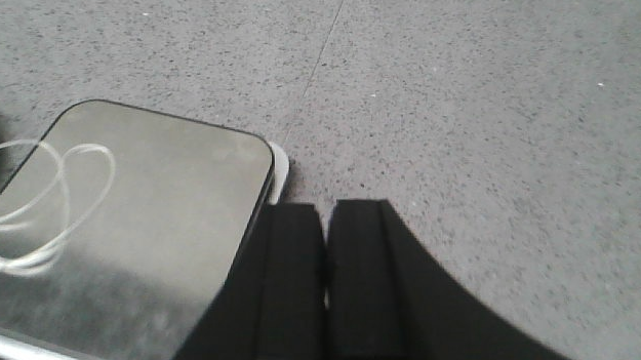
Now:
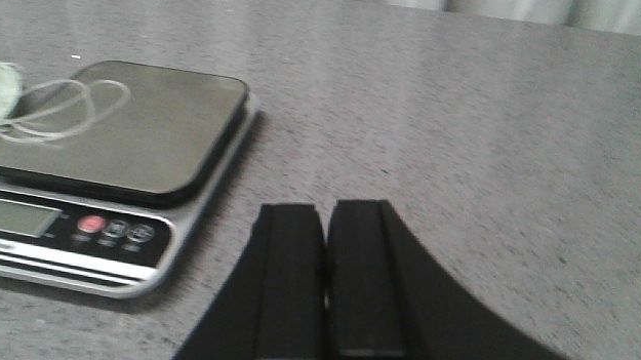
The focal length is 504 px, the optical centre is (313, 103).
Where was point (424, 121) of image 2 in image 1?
[503, 180]
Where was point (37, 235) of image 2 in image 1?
out of view
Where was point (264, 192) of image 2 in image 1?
hidden
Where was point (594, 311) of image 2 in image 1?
out of view
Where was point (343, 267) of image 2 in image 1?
on the gripper
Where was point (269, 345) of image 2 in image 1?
on the gripper
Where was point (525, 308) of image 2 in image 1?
out of view
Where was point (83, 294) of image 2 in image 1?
out of view
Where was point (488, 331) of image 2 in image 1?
on the gripper
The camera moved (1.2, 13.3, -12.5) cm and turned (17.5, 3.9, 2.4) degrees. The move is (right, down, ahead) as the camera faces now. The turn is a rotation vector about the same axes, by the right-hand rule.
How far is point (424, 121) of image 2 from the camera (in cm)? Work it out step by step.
Same point in image 1: (503, 180)
Lens distortion: small
With the camera's turn undone = (503, 180) rotated by (-17.5, -3.9, -2.4) degrees = (487, 338)
Parallax in y = 338 - 121 = 217 px
Pixels from centre = 338 - 103 = 235 px
Depth = (focal length * move down - pixels from centre * move ahead) / parallax = (504 * 13.3 - 235 * (-12.5)) / 217 = (6703.2 - (-2937.5)) / 217 = 9640.7 / 217 = 44.4 cm
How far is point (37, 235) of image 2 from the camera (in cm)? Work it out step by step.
Same point in image 1: out of view, so can't triangulate
Depth by eye ~ 27.9 cm
